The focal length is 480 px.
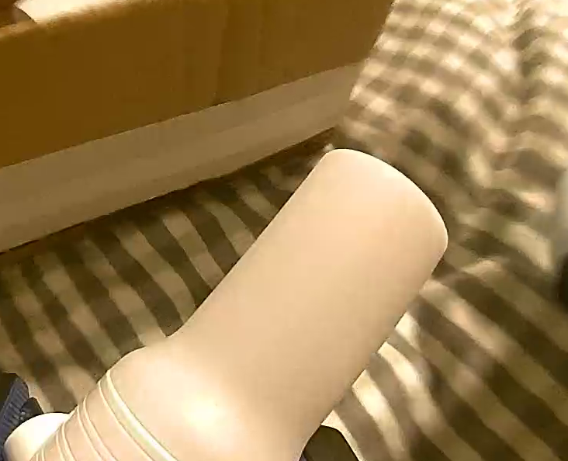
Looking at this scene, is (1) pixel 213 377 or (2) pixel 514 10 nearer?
(1) pixel 213 377

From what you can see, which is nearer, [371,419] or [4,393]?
[4,393]

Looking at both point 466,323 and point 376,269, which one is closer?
point 376,269

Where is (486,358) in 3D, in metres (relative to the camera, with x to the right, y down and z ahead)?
(0.084, 0.048, 0.176)

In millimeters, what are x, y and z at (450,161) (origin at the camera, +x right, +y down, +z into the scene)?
(79, -32, 213)

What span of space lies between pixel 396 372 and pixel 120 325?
11.2 centimetres

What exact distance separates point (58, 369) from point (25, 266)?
44mm

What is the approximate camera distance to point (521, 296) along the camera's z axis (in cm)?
17.3

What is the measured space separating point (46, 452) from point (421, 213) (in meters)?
0.09

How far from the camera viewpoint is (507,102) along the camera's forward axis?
20.9 centimetres

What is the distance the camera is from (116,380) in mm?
78

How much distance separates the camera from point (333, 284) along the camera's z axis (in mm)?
85

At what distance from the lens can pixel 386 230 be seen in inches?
3.48

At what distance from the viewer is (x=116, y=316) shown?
0.17 meters

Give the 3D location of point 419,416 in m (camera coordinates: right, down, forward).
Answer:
(0.058, 0.071, 0.178)

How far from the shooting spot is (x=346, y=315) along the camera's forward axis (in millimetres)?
85

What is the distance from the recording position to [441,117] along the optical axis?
0.723 feet

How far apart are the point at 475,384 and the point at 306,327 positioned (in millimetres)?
126

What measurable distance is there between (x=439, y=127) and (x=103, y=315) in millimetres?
173

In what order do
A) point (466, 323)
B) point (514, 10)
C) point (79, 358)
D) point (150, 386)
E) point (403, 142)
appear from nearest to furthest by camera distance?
point (150, 386)
point (79, 358)
point (466, 323)
point (403, 142)
point (514, 10)

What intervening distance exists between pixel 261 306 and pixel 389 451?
12.1 centimetres

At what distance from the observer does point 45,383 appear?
148 millimetres

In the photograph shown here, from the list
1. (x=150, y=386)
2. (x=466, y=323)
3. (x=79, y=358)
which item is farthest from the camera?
(x=466, y=323)
